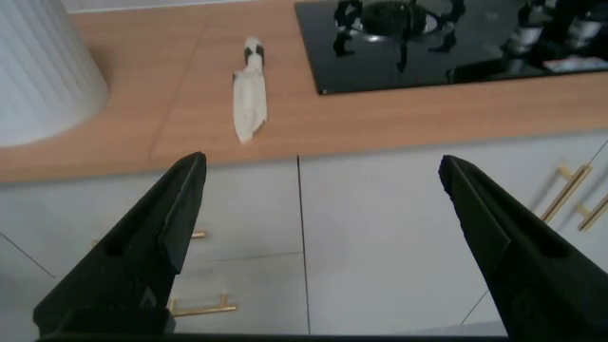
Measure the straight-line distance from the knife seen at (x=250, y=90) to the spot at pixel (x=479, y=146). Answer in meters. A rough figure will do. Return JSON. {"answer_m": 0.31}
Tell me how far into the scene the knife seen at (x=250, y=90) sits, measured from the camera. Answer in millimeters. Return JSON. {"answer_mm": 388}
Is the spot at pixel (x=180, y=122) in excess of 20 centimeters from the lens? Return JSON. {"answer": true}
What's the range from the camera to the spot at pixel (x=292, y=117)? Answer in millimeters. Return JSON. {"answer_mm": 373}
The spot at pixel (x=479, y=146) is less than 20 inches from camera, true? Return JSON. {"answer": true}
